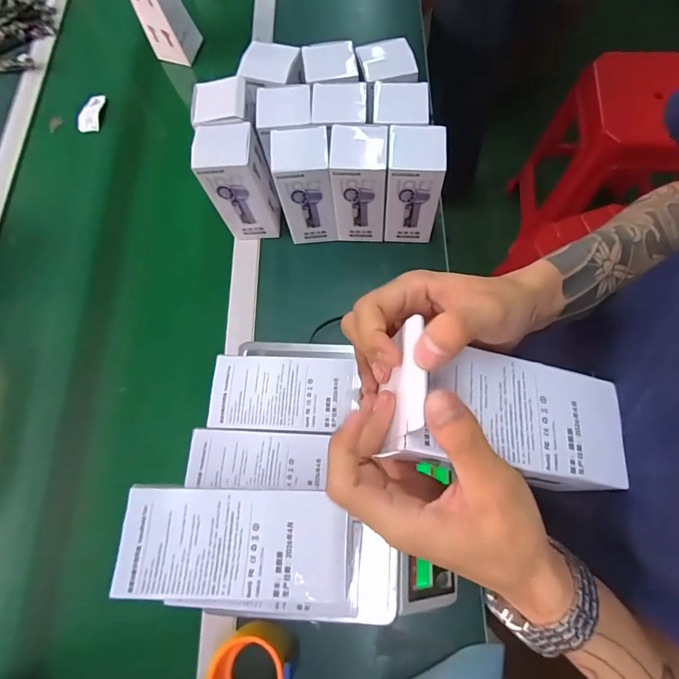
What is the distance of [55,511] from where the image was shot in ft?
2.013

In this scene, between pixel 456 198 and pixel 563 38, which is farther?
pixel 456 198

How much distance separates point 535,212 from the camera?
126.1 centimetres

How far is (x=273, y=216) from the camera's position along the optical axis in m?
0.625

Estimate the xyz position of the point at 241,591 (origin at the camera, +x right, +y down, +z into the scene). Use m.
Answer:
(-0.066, 0.173, 0.288)

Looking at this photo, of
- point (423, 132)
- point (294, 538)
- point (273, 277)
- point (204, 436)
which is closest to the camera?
point (294, 538)

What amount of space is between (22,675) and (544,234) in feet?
3.774

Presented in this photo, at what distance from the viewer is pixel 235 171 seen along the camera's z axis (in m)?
0.528

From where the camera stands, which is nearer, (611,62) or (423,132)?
(423,132)

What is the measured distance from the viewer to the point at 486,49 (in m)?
1.159

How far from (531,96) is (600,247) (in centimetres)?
136.6

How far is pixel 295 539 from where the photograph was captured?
298 mm

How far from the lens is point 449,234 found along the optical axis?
157.8 centimetres

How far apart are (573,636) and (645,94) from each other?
129.2cm

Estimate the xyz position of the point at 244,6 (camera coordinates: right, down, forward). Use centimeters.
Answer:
(-23.6, -83.4, 104.1)

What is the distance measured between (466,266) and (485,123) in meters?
0.508

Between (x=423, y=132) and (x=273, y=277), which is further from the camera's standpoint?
(x=273, y=277)

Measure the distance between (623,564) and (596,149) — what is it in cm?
117.5

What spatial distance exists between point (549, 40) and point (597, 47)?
23.7 centimetres

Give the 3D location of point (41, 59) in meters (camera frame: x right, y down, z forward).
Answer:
(-0.568, -0.534, 0.817)

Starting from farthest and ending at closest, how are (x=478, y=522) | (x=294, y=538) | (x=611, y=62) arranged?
1. (x=611, y=62)
2. (x=294, y=538)
3. (x=478, y=522)

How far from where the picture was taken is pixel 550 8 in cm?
112.5

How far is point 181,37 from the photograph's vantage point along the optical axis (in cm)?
75.8
